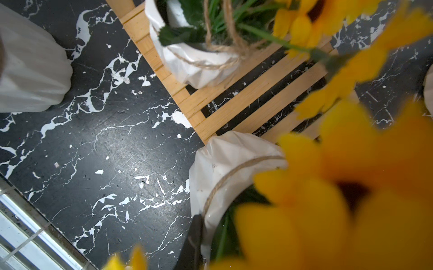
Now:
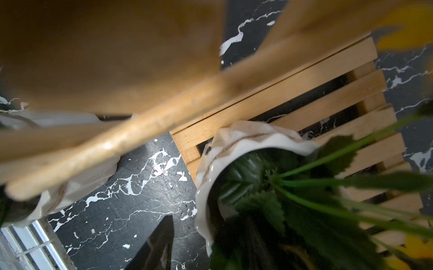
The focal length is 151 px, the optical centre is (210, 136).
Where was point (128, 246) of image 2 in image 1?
[102, 171]
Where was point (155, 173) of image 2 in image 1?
[116, 82]
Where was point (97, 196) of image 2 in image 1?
[53, 122]
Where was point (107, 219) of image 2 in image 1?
[71, 146]
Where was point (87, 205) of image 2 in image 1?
[43, 135]
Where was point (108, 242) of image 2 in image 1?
[77, 173]
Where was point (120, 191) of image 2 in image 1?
[81, 110]
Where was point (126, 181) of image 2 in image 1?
[85, 98]
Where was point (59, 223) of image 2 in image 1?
[11, 166]
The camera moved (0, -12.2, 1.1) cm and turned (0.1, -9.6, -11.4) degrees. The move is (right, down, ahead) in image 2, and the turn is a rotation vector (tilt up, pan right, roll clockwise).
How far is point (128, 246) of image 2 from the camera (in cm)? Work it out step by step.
Same point in image 1: (102, 171)
Lens distortion: small, but non-square pixels can throw off triangulation
Estimated depth ≈ 20.5 cm
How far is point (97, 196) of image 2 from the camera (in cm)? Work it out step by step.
Same point in image 1: (53, 122)
Lens distortion: small, but non-square pixels can throw off triangulation
Estimated depth ≈ 19.7 cm
